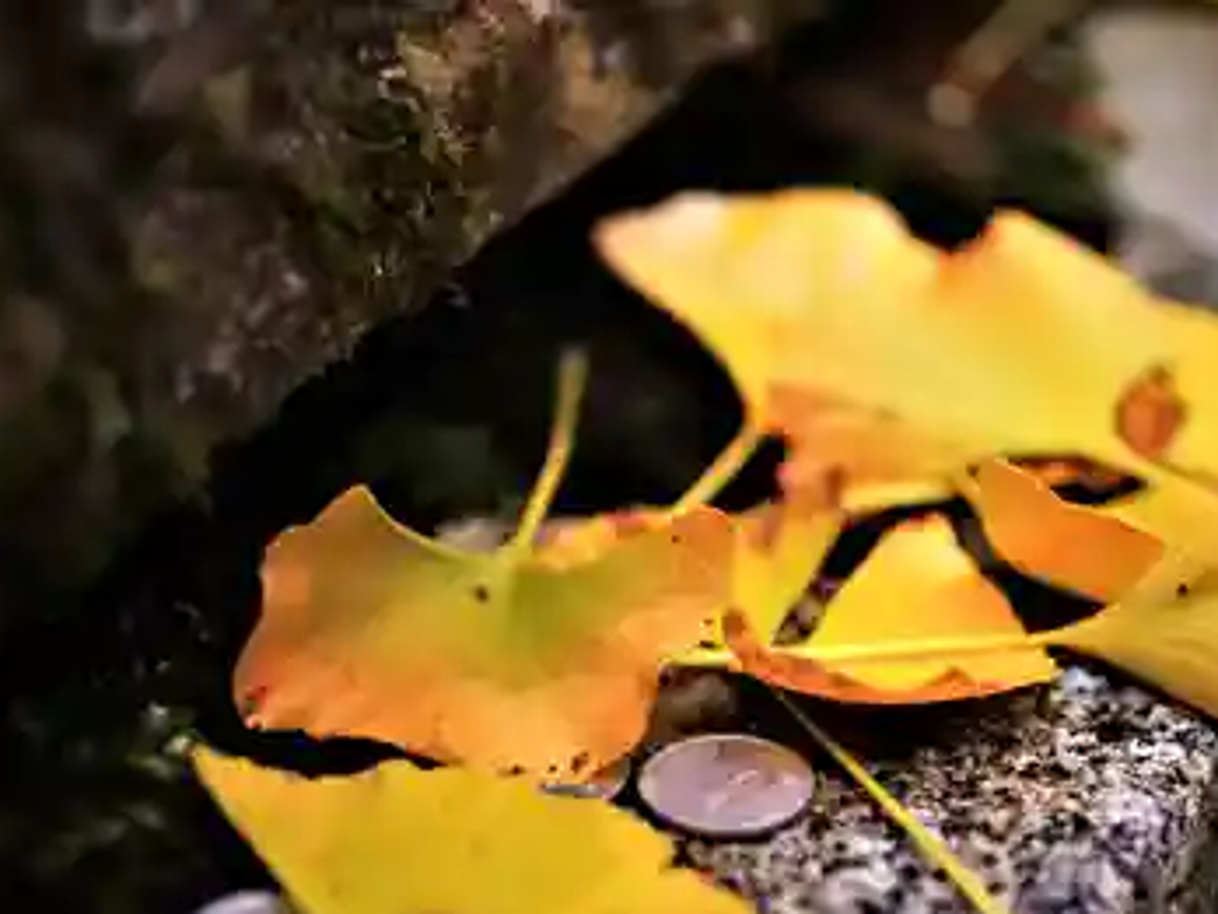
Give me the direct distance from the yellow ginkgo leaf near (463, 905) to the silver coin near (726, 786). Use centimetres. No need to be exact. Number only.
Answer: 5
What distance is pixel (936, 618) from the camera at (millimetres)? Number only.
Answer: 385
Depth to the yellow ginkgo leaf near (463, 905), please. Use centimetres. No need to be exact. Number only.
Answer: 33
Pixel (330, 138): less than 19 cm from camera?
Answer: No
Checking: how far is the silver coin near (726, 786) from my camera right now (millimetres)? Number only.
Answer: 366
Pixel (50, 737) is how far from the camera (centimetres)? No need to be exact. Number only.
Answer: 36
